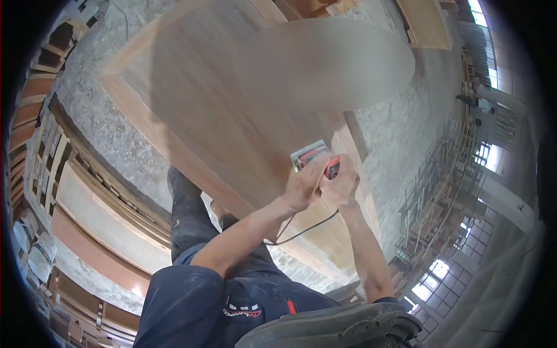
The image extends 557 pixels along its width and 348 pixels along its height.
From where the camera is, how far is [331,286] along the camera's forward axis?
267.2cm

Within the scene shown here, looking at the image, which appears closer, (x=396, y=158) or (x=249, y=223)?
(x=249, y=223)

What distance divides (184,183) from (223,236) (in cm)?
38.0

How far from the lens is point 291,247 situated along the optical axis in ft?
2.127

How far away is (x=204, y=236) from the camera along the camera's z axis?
18.91 inches

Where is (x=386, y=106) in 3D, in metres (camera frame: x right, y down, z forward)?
(1.202, -0.791, 1.574)

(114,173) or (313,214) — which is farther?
(114,173)

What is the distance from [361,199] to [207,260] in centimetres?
69.8

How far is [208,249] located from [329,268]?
81.5cm

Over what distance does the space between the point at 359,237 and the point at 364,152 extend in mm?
1540

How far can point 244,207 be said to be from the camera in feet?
1.600

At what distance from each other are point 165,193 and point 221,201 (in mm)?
802

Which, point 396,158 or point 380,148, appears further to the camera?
point 396,158

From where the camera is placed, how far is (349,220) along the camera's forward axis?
0.390 metres

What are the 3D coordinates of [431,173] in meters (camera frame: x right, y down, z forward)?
(3.517, -0.118, 2.957)

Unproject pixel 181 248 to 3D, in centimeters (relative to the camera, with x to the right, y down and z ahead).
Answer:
(-27.2, 19.8, 42.7)

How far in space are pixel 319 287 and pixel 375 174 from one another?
187.7cm

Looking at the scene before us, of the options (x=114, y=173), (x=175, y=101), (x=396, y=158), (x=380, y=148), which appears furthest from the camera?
(x=396, y=158)

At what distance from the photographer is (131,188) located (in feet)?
2.975

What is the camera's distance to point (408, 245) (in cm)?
415.5

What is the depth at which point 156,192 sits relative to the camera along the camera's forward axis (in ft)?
3.212

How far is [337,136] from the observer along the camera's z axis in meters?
0.547

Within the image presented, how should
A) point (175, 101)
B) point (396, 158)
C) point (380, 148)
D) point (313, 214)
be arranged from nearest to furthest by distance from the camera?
point (175, 101) → point (313, 214) → point (380, 148) → point (396, 158)
